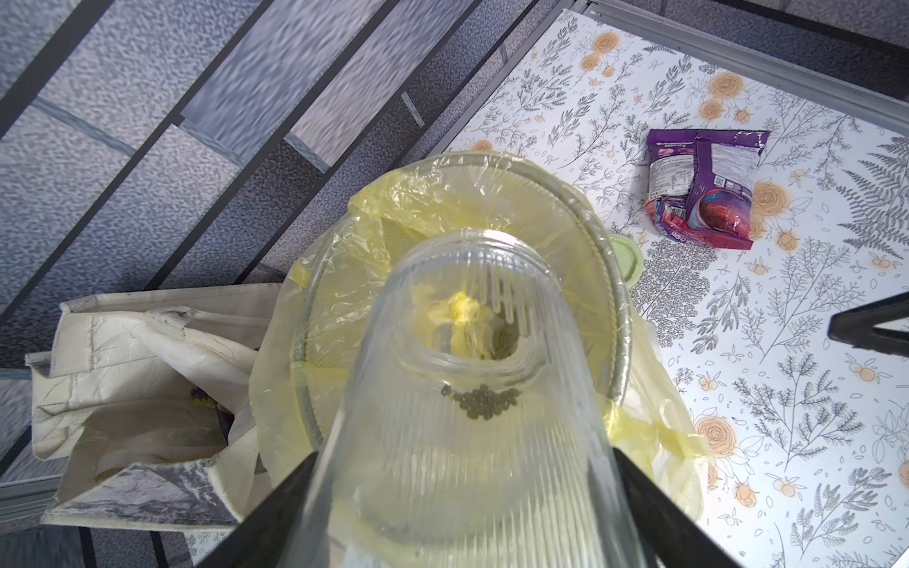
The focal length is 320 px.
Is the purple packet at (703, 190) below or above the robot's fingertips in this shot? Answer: above
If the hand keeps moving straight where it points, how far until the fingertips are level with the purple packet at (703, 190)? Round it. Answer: 33 cm
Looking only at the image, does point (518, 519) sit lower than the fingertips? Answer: yes
